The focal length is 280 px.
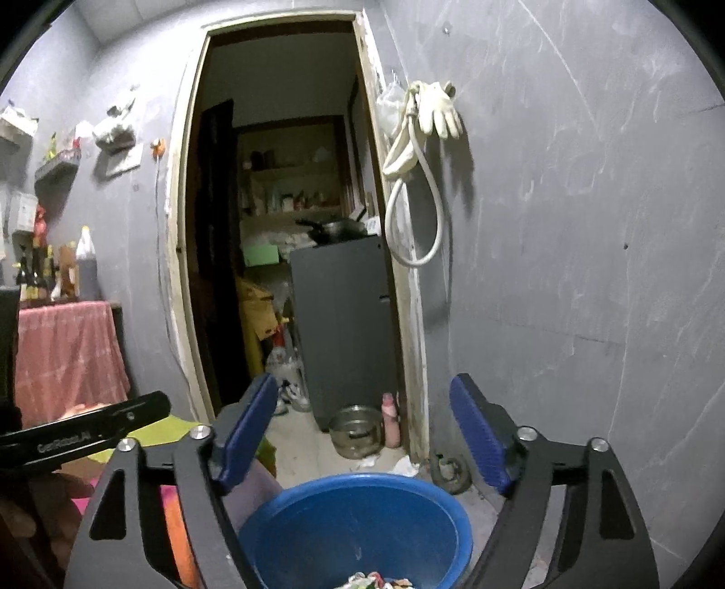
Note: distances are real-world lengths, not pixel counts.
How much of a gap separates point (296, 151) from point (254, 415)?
7.641 feet

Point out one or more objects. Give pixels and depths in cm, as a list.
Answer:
- grey cabinet [345, 330]: 119.1 cm
- pink bottle [390, 420]: 103.0 cm
- steel pot [355, 430]: 101.3 cm
- tub [407, 489]: 32.4 cm

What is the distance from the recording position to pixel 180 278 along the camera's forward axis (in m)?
0.727

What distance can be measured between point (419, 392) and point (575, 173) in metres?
0.772

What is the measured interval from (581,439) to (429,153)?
34.16 inches

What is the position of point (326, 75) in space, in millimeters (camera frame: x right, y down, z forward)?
(-223, -1533, 1416)

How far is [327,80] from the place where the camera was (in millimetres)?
1482

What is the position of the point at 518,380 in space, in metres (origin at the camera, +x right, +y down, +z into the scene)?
(0.356, 0.175, 0.534)

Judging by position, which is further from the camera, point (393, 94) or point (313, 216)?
point (313, 216)

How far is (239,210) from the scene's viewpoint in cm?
190.9

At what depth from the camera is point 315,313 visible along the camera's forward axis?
1.158m

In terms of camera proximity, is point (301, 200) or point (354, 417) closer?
point (354, 417)

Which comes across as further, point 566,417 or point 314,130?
point 314,130

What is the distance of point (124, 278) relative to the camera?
66.6cm

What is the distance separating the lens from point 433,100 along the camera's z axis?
0.548 m

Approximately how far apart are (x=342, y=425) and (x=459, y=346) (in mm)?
594

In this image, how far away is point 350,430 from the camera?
3.327ft

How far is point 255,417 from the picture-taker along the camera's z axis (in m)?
0.095
